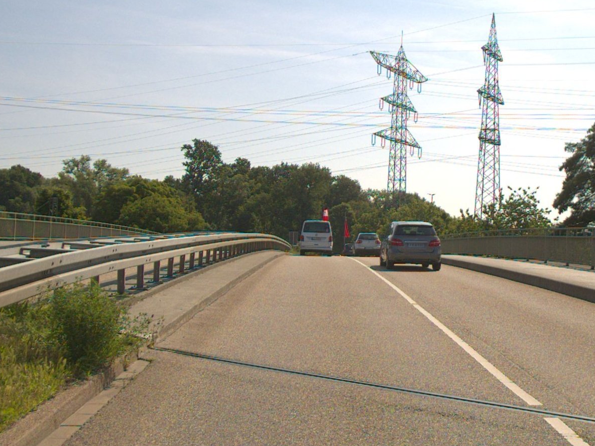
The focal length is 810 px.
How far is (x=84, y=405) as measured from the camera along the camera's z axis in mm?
6062

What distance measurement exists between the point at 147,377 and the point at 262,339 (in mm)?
2315

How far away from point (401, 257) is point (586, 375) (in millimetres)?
17720

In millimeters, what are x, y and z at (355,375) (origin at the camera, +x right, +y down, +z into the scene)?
(529, 1319, 7397)

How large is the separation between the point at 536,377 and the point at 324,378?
1.99 metres

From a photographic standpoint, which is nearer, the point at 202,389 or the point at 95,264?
the point at 202,389

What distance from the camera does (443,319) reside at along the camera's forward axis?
1179 centimetres

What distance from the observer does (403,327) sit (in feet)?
35.1

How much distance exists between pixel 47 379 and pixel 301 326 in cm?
501

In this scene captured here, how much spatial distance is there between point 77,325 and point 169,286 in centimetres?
732

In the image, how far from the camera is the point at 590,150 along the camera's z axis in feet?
120

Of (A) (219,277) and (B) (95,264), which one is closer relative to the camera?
(B) (95,264)

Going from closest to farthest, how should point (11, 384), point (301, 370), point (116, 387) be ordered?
1. point (11, 384)
2. point (116, 387)
3. point (301, 370)

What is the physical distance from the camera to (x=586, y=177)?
35.1 metres

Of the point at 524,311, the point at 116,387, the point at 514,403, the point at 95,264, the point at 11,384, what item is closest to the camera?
the point at 11,384

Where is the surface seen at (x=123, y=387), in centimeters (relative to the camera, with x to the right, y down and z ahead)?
(-141, 127, 671)

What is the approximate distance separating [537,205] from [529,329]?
2368 inches

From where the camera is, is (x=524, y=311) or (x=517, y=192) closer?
(x=524, y=311)

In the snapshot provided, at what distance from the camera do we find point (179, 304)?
11.5m

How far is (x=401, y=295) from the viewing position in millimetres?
15423

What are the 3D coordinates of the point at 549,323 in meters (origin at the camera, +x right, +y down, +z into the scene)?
(3.57, 1.37, 11.33)

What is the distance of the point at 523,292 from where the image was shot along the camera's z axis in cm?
1661

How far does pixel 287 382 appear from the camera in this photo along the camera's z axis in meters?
7.08
